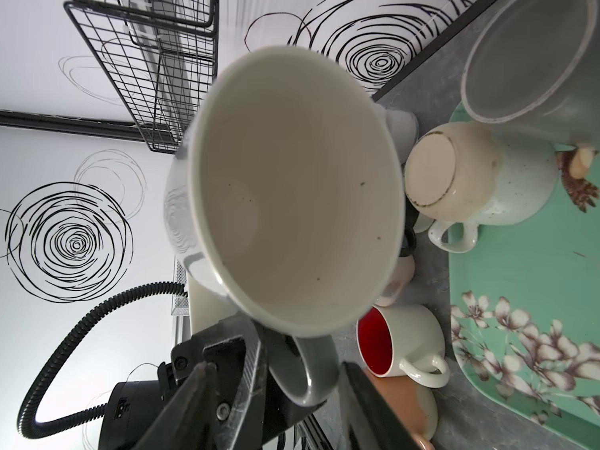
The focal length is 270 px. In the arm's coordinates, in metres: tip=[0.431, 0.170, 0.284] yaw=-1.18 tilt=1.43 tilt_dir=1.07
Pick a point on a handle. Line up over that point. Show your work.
Handle: at (472, 231)
Where the gripper would land: (304, 375)
Offset right in the picture: about -0.107 m (measured in the arm's xy plane; from this camera angle, the point appears right of the landing spot)
Offset up in the picture: about 0.118 m
Picture right, in the arm's axes = (cos(yaw), sin(yaw)) = (cos(-1.18), sin(-1.18)) = (0.381, -0.925)
Picture up, in the arm's axes = (-sin(yaw), cos(yaw)) = (0.925, 0.381)
Move = offset right * picture right + offset up * picture up = -0.107 * (0.381, -0.925) + 0.118 * (0.925, 0.381) = (0.068, 0.144) m
Goal = tip + move = (0.431, 0.170) + (0.068, 0.144) = (0.499, 0.314) m
Length of the move = sqrt(0.068^2 + 0.144^2) = 0.159 m
Lined up before the move (within 0.02 m)? 0.159 >= 0.02, so no
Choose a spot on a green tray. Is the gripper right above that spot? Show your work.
Green tray: at (581, 367)
Where the gripper would land: (304, 375)
Offset right in the picture: about -0.070 m (measured in the arm's xy plane; from this camera angle, the point appears right of the landing spot)
Offset up in the picture: about -0.005 m (measured in the arm's xy plane; from this camera angle, the point appears above the landing spot)
Picture right, in the arm's axes = (cos(yaw), sin(yaw)) = (cos(-1.18), sin(-1.18)) = (0.381, -0.925)
Picture up, in the arm's axes = (-sin(yaw), cos(yaw)) = (0.925, 0.381)
Move = offset right * picture right + offset up * picture up = -0.070 * (0.381, -0.925) + (-0.005) * (0.925, 0.381) = (-0.031, 0.063) m
Goal = tip + move = (0.431, 0.170) + (-0.031, 0.063) = (0.400, 0.233) m
Length of the move = sqrt((-0.031)^2 + 0.063^2) = 0.070 m
Lined up (within 0.02 m)? 0.070 >= 0.02, so no
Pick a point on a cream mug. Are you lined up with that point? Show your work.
Cream mug: at (480, 176)
Where the gripper would land: (304, 375)
Offset right in the picture: about -0.038 m (measured in the arm's xy plane; from this camera angle, the point appears right of the landing spot)
Offset up in the picture: about 0.129 m
Picture right, in the arm's axes = (cos(yaw), sin(yaw)) = (cos(-1.18), sin(-1.18)) = (0.381, -0.925)
Picture up, in the arm's axes = (-sin(yaw), cos(yaw)) = (0.925, 0.381)
Move = offset right * picture right + offset up * picture up = -0.038 * (0.381, -0.925) + 0.129 * (0.925, 0.381) = (0.105, 0.084) m
Goal = tip + move = (0.431, 0.170) + (0.105, 0.084) = (0.536, 0.254) m
Length of the move = sqrt(0.105^2 + 0.084^2) = 0.134 m
Lined up (within 0.02 m)? 0.134 >= 0.02, so no
